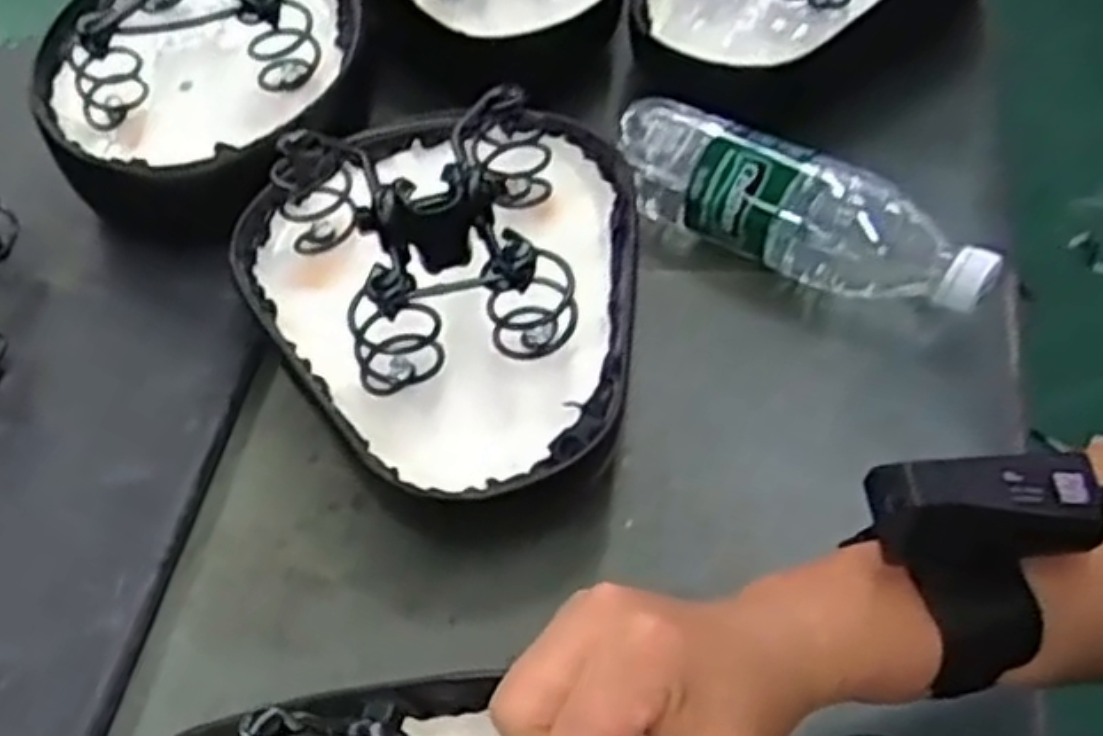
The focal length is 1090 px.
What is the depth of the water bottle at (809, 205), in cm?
62.7
